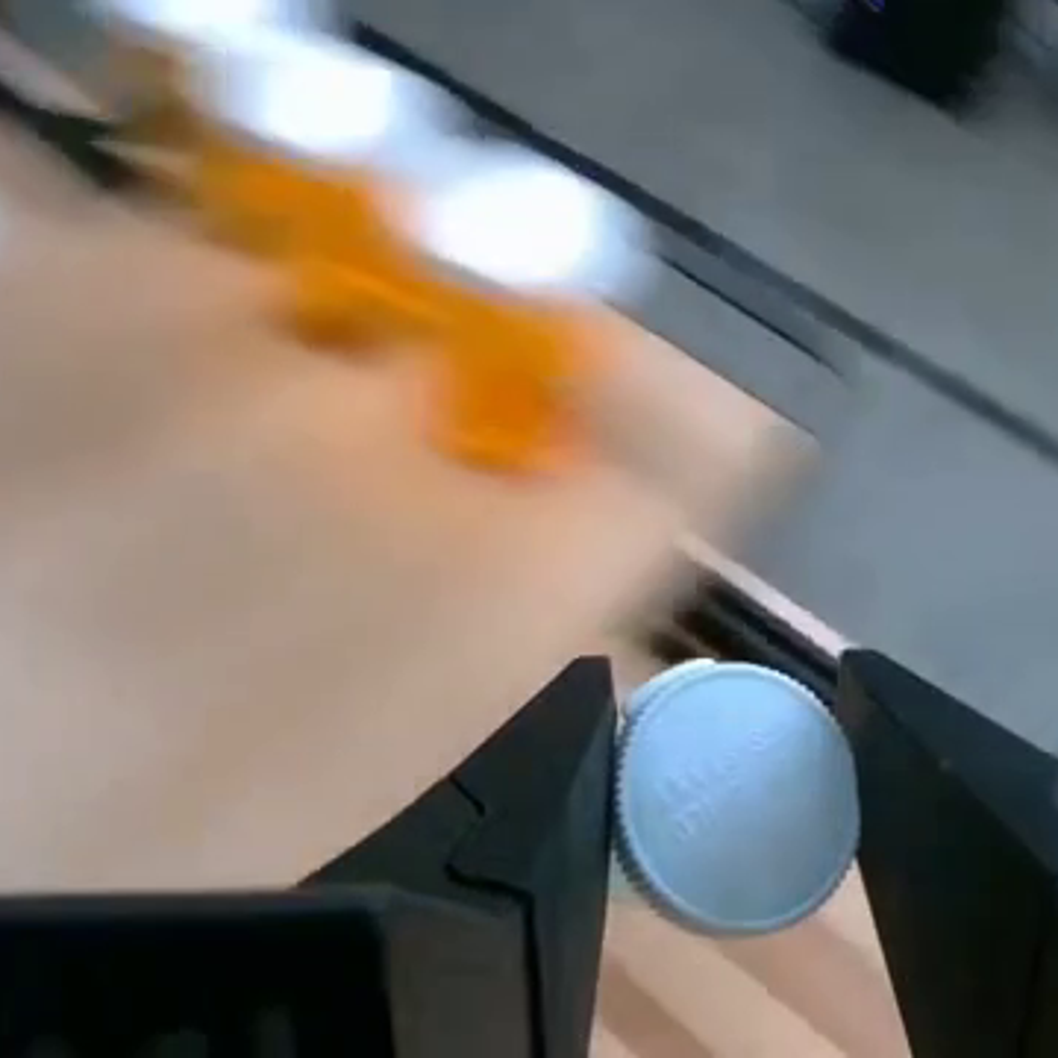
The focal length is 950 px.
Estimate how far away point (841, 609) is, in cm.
149.2
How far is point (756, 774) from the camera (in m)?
0.095
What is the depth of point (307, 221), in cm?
22.7
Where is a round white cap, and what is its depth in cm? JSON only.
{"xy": [733, 797], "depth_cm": 9.4}
